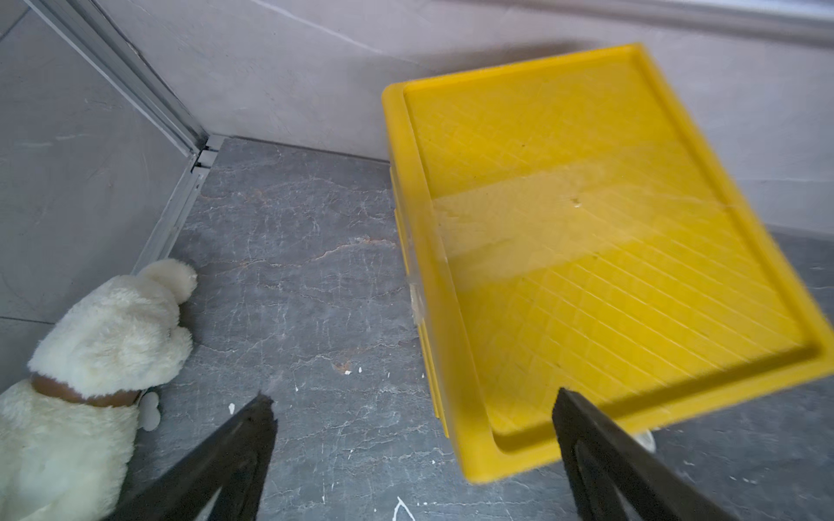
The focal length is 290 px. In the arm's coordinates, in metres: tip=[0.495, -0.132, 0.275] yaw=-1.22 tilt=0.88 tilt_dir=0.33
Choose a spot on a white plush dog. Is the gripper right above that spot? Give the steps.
White plush dog: at (117, 348)
Going straight down, the gripper lands at: (408, 394)
Error right in the picture ≈ -0.250 m
Error up in the picture ≈ 0.035 m
Picture right, in the arm's axes = (cos(yaw), sin(yaw)) = (cos(-1.22), sin(-1.22)) = (0.344, -0.939)
Picture up, in the arm's axes = (-sin(yaw), cos(yaw)) = (0.939, 0.344)
Move = error right × picture right + error up × picture up = -0.250 × (0.344, -0.939) + 0.035 × (0.939, 0.344) = (-0.053, 0.247) m
Goal = tip + move = (0.495, -0.132) + (-0.053, 0.247) = (0.442, 0.115) m
Distance to move = √((-0.053)² + 0.247²) = 0.253 m
Lined up (within 0.02 m)? 0.253 ≥ 0.02, so no
